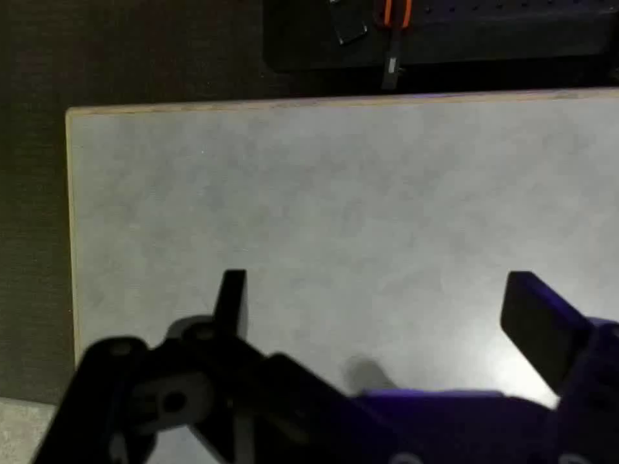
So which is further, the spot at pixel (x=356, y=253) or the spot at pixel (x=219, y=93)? the spot at pixel (x=219, y=93)
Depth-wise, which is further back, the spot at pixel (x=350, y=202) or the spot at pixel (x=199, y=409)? the spot at pixel (x=350, y=202)
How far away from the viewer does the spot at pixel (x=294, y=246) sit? 599mm
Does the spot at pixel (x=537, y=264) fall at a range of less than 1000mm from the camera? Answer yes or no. yes
